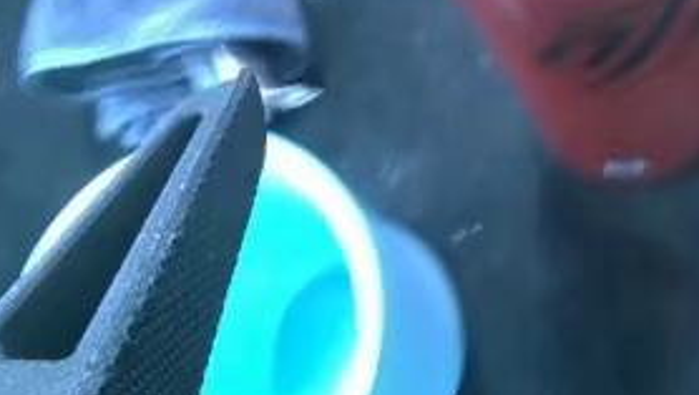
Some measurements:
Tell me the distance from the viewpoint to the spot at (x=237, y=26). Answer in inches. Format: JSON
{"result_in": 9.9}

Tell me how much more distant the spot at (x=26, y=164) is than the spot at (x=242, y=6). Answer in inches. Format: JSON
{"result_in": 2.4}

How much extra distance from the camera does the spot at (x=280, y=127) have compared with the spot at (x=566, y=315)? Answer in inches. Format: JSON
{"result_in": 2.0}

Distance from the spot at (x=566, y=315) to the spot at (x=242, y=6)? Answer in inches. Format: JSON
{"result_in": 5.3}

distance camera the spot at (x=677, y=220)
Answer in inches. Format: JSON
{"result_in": 8.7}

The spot at (x=280, y=127) from the spot at (x=237, y=26), distance? Answer in inches. Format: JSON
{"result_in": 1.6}

What's the 3D distance the spot at (x=551, y=267) to the spot at (x=677, y=220)? Answer in inches. Format: JSON
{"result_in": 1.5}

